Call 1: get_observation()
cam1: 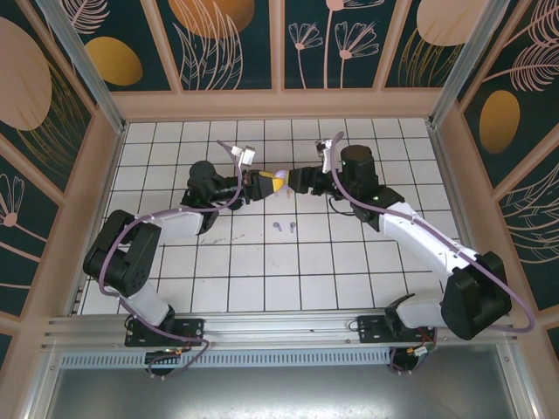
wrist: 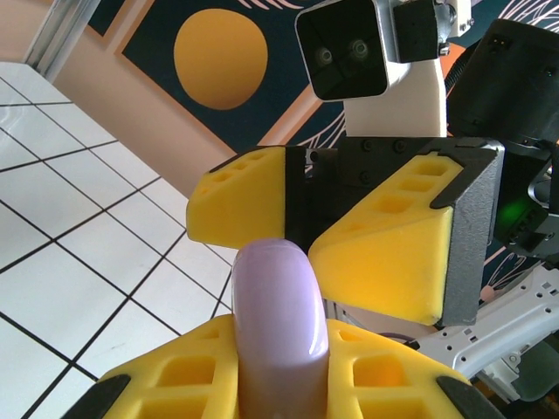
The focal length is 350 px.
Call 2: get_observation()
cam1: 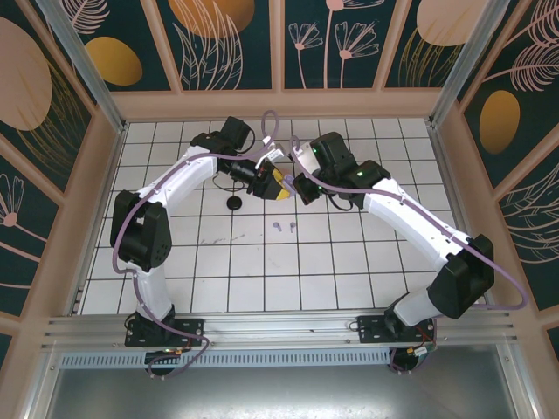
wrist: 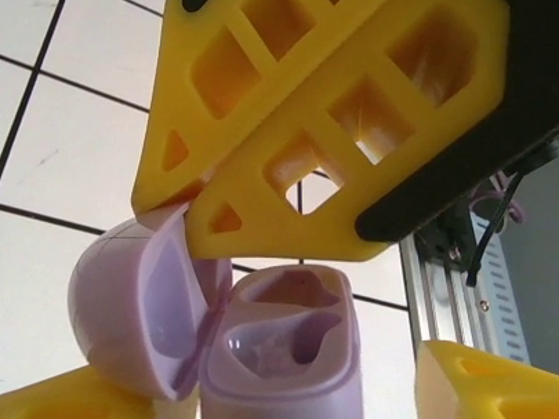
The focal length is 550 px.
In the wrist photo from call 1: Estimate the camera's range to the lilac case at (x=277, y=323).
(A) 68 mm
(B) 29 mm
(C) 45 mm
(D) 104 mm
(A) 68 mm
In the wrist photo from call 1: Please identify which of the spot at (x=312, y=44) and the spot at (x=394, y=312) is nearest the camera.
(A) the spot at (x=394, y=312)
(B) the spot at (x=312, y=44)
(A) the spot at (x=394, y=312)
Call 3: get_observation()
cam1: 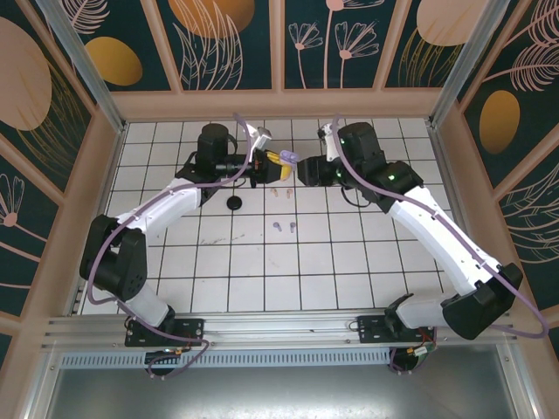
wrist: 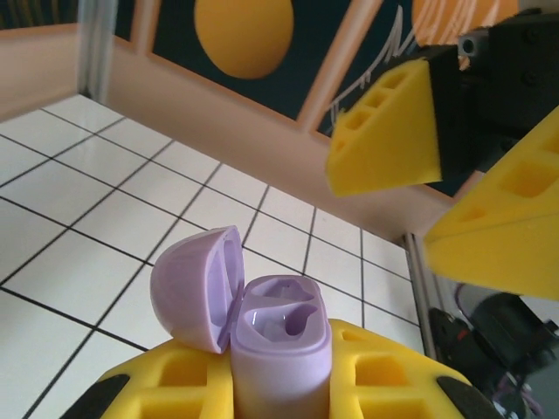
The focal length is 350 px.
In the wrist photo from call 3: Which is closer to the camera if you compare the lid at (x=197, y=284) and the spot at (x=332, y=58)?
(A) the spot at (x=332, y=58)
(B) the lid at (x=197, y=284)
(B) the lid at (x=197, y=284)
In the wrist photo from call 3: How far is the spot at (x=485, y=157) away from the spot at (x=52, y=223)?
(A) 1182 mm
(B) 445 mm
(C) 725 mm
(B) 445 mm
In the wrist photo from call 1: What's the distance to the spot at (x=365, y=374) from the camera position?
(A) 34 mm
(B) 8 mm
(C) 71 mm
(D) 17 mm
(C) 71 mm
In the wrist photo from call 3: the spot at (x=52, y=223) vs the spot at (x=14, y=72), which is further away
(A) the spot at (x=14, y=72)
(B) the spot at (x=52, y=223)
(A) the spot at (x=14, y=72)
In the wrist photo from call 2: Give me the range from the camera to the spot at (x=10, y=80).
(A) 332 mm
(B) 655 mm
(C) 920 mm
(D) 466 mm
(A) 332 mm
